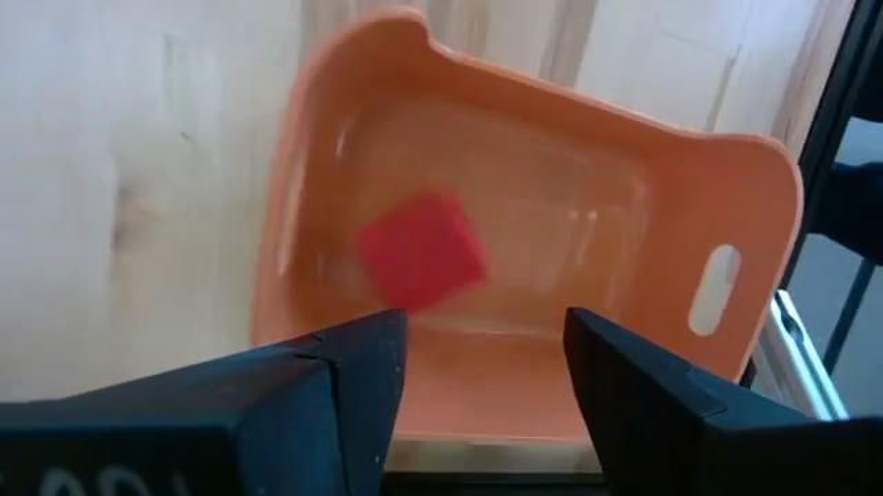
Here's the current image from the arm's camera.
From the wrist camera, does the red cube show up left or right of the gripper?
=> left
Relative to my gripper, is the orange tray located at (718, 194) on the left or the right?
=> right
gripper pushed 1 in where it points... still short of the orange tray? Answer yes or no.
=> yes
